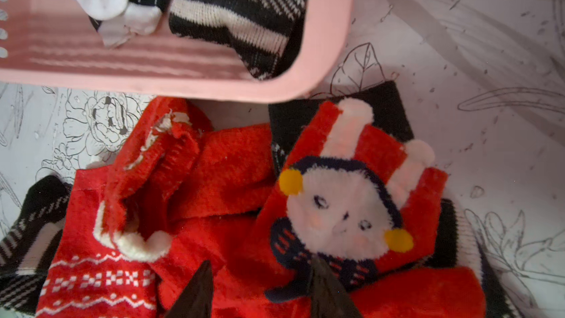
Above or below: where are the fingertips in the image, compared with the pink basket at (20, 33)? Below.
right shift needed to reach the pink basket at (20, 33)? no
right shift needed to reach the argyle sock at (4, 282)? no
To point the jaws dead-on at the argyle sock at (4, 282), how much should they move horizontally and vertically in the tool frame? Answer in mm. Left: 181 mm; down: 64 mm.
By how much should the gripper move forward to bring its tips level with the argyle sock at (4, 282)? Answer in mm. Roughly 38 mm.
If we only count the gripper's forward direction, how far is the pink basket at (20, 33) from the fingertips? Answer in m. Approximately 0.162 m.
